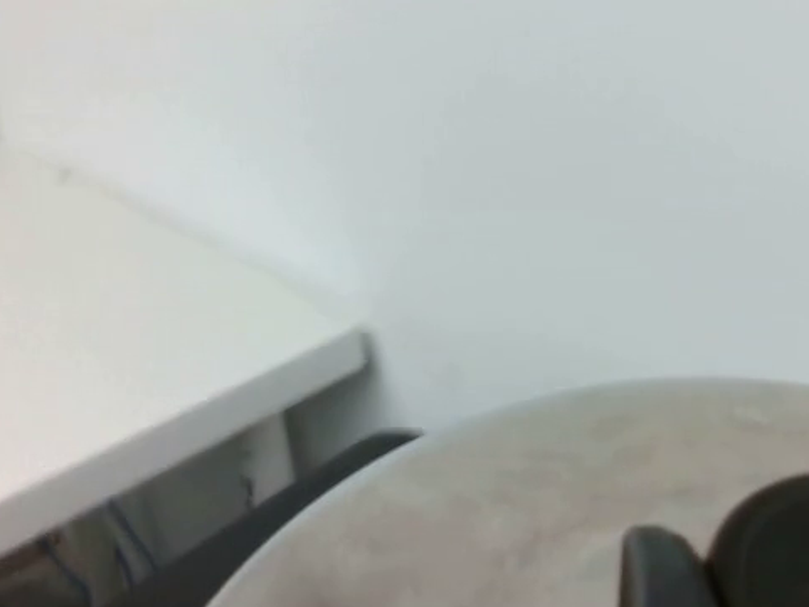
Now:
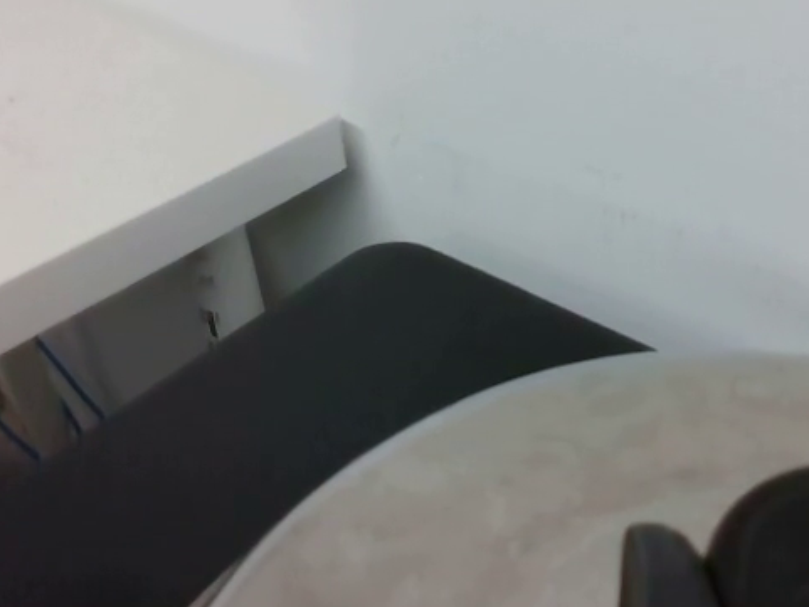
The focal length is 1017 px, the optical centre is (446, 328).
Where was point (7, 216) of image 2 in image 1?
[87, 406]
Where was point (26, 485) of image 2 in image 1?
out of view
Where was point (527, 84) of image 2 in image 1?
[502, 313]
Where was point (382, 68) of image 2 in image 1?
[393, 290]
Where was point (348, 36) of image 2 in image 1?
[368, 264]
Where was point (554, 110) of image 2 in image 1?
[522, 334]
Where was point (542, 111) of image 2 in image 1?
[514, 334]
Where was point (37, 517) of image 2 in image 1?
out of view
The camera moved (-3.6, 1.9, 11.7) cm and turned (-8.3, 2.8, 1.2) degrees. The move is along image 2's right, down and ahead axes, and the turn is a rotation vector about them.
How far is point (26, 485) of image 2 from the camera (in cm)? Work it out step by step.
In image 1: out of view, so can't triangulate
Depth ≈ 40.1 cm
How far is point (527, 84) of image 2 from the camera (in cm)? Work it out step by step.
In image 1: (502, 313)
Lens distortion: small
Without the rotation = (502, 313) rotated by (8.3, -2.8, -1.2) degrees = (451, 164)
Parallax in y = 164 − 84 = 80 px
Pixels from centre = 164 − 328 = -164 px
Depth = (focal length × move down − pixels from centre × move ahead) ÷ parallax = (1017 × 1.9 − (-164) × 11.7) ÷ 80 = (1932.3 − (-1918.8)) ÷ 80 = 3851.1 ÷ 80 = 48.1 cm
